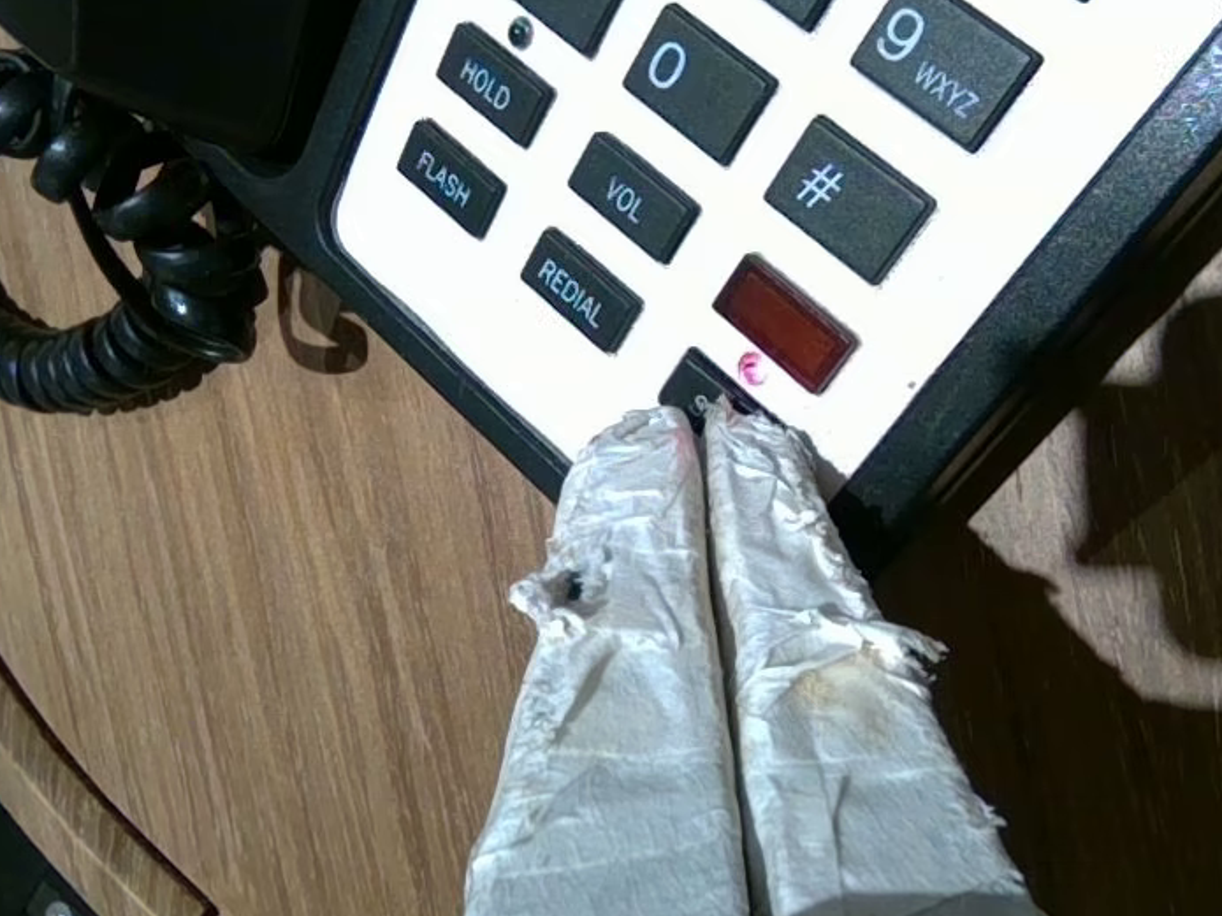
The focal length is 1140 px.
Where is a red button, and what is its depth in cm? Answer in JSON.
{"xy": [785, 322], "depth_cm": 11.8}
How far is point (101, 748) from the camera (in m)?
0.228
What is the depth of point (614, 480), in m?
0.106
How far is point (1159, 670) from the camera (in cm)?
13.8
